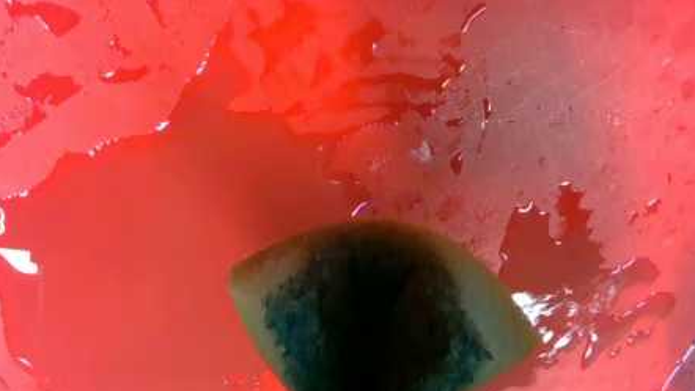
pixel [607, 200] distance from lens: 0.218 m
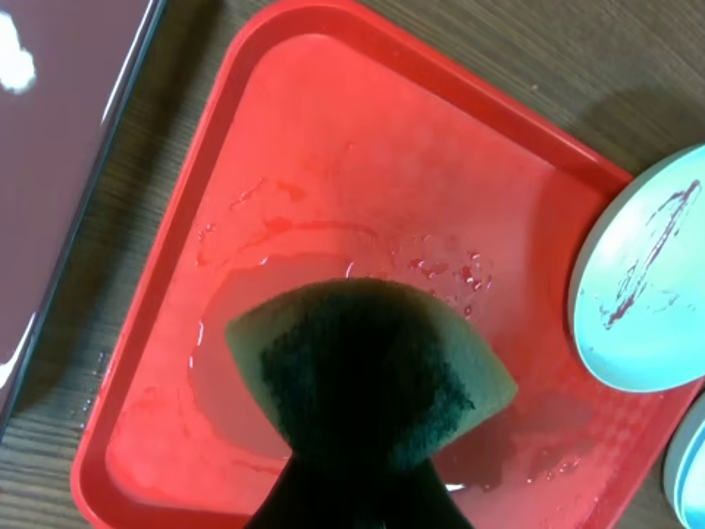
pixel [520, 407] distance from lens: 0.333 m
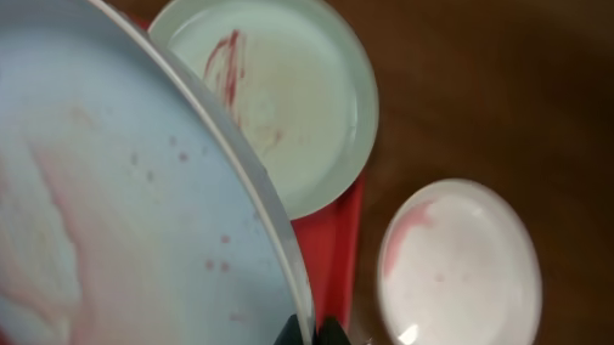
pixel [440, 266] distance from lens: 0.357 m
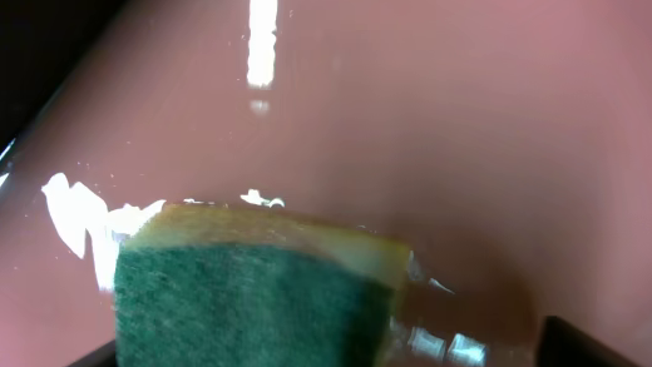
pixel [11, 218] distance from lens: 0.109 m
